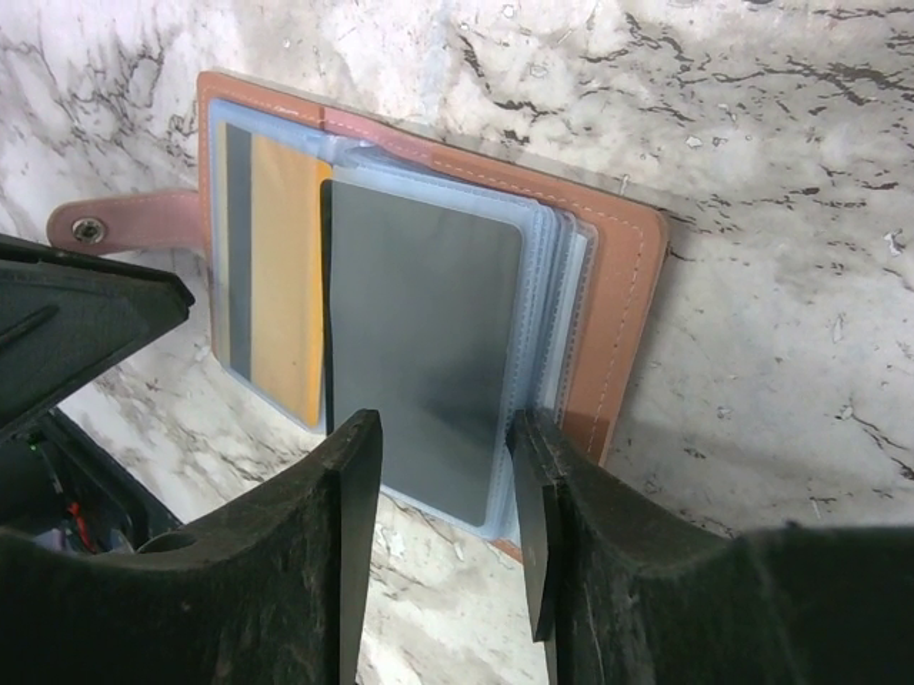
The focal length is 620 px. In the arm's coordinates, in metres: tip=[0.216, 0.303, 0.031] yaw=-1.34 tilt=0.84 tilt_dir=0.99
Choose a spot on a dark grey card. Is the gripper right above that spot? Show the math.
Dark grey card: at (424, 328)
Spot straight below the gripper: (470, 411)
Gap right in the picture ~ -0.013 m
Gap up in the picture ~ 0.019 m
Picture right, in the arm's axes = (cos(yaw), sin(yaw)) = (cos(-1.34), sin(-1.34)) = (0.229, -0.973)
Picture up, in the arm's axes = (-sin(yaw), cos(yaw)) = (0.973, 0.229)
Move = gap right * picture right + gap up * picture up = -0.013 * (0.229, -0.973) + 0.019 * (0.973, 0.229) = (0.016, 0.017) m
Target = tip + move = (0.216, 0.303) + (0.016, 0.017) = (0.232, 0.320) m
Length of the move = sqrt(0.016**2 + 0.017**2) = 0.023 m
Lined up (within 0.02 m)? 0.023 >= 0.02, so no
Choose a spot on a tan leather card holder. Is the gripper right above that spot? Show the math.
Tan leather card holder: at (610, 314)
Spot straight below the gripper: (470, 411)
Gap right in the picture ~ 0.034 m
Gap up in the picture ~ 0.029 m
Picture right, in the arm's axes = (cos(yaw), sin(yaw)) = (cos(-1.34), sin(-1.34)) = (0.229, -0.973)
Picture up, in the arm's axes = (-sin(yaw), cos(yaw)) = (0.973, 0.229)
Move = gap right * picture right + gap up * picture up = 0.034 * (0.229, -0.973) + 0.029 * (0.973, 0.229) = (0.036, -0.026) m
Target = tip + move = (0.216, 0.303) + (0.036, -0.026) = (0.252, 0.277) m
Length of the move = sqrt(0.036**2 + (-0.026)**2) = 0.044 m
Lined up (within 0.02 m)? 0.044 >= 0.02, so no
